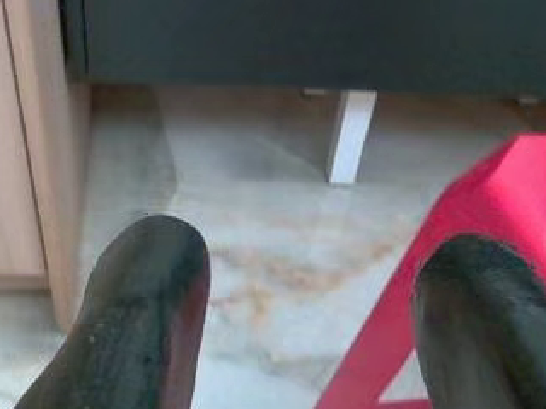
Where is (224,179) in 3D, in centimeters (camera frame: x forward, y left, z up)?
(100.8, 7.1, 3.4)

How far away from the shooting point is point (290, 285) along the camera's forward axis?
2.839 feet

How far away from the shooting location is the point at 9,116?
57.0 cm

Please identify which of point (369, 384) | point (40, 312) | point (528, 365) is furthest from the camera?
point (40, 312)

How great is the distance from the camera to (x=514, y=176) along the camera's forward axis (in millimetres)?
325

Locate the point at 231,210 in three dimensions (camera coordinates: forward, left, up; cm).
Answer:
(95.9, 5.8, -1.0)

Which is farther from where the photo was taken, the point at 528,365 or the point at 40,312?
the point at 40,312

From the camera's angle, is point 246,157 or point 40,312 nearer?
point 40,312

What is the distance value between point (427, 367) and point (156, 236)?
44 mm

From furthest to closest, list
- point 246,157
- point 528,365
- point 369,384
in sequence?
point 246,157
point 369,384
point 528,365

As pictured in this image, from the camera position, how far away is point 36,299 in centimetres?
79.0

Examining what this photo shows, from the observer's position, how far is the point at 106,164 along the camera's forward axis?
3.274 feet

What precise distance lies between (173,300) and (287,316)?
2.486 ft

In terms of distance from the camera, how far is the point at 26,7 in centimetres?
51.9

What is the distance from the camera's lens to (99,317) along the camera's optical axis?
0.241 ft

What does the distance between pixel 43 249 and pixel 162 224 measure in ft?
2.022

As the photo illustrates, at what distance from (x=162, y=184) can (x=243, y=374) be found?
0.335 metres

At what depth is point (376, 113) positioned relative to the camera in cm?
120.3

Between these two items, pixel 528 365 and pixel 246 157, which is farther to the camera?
pixel 246 157

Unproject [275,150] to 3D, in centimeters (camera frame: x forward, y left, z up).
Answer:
(108.0, -0.3, 8.1)

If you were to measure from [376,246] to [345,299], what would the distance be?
4.50 inches

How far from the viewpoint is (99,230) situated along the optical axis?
2.935 feet
